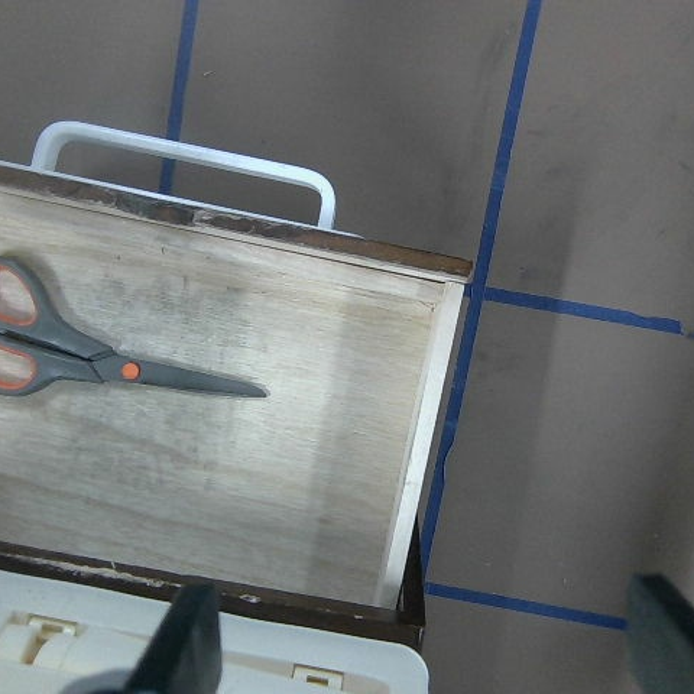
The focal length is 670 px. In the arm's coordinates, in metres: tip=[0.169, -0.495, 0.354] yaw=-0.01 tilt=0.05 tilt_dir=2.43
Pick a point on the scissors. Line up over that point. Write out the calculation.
Scissors: pixel (52, 350)
Spot straight below the gripper: (408, 424)
Gap right in the image ≈ -0.207 m
Gap up in the image ≈ 0.044 m
Image right, in the arm's axes = (cos(yaw), sin(yaw)) = (cos(-0.01), sin(-0.01)) = (1.000, -0.010)
Image up, in the arm's axes = (-sin(yaw), cos(yaw)) = (0.010, 1.000)
Move = gap right × image right + gap up × image up = -0.207 × (1.000, -0.010) + 0.044 × (0.010, 1.000) = (-0.207, 0.046) m
Goal = tip + move = (0.169, -0.495) + (-0.207, 0.046) = (-0.038, -0.449) m
Distance to move = √((-0.207)² + 0.046²) = 0.212 m
Lined up before the move (within 0.02 m)? 0.212 ≥ 0.02, so no
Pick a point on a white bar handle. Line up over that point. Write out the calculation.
White bar handle: pixel (55, 136)
Spot straight below the gripper: (408, 424)
Gap right in the image ≈ -0.187 m
Gap up in the image ≈ 0.161 m
Image right, in the arm's axes = (cos(yaw), sin(yaw)) = (cos(-0.01), sin(-0.01)) = (1.000, -0.010)
Image up, in the arm's axes = (-sin(yaw), cos(yaw)) = (0.010, 1.000)
Move = gap right × image right + gap up × image up = -0.187 × (1.000, -0.010) + 0.161 × (0.010, 1.000) = (-0.185, 0.163) m
Goal = tip + move = (0.169, -0.495) + (-0.185, 0.163) = (-0.016, -0.332) m
Distance to move = √((-0.185)² + 0.163²) = 0.247 m
Lined up before the move (within 0.02 m)? 0.247 ≥ 0.02, so no
